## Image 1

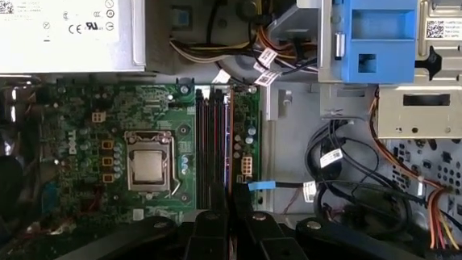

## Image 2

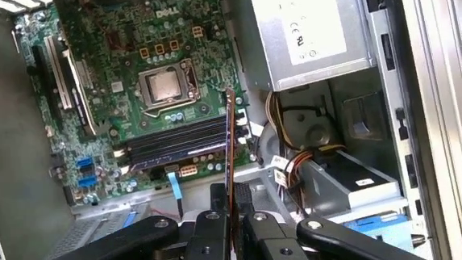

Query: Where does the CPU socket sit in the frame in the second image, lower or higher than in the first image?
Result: higher
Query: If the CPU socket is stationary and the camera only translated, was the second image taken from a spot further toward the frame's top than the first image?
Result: no
